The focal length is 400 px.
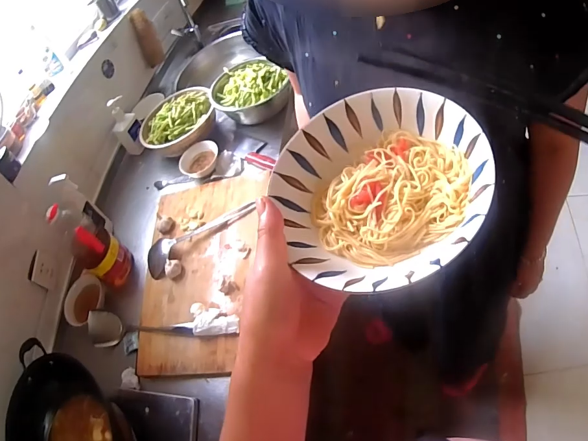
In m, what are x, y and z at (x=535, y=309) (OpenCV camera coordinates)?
(0.955, 0.360, 1.358)

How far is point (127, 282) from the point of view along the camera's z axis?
966 mm

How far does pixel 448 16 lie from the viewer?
0.33 m

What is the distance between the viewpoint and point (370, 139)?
35.2cm

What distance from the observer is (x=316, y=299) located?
0.32 meters

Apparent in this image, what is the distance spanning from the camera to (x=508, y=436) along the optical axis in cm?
110.3

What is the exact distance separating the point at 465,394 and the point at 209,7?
6.783 feet

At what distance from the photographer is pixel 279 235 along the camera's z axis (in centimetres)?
29.3

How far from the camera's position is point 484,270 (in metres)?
0.59

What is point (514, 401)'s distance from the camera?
115.5 cm

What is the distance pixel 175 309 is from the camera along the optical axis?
868 millimetres

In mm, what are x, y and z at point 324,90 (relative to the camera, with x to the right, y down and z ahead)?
(32, -154, 455)

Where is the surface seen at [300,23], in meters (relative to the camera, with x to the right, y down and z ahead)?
(0.000, -0.232, 0.431)
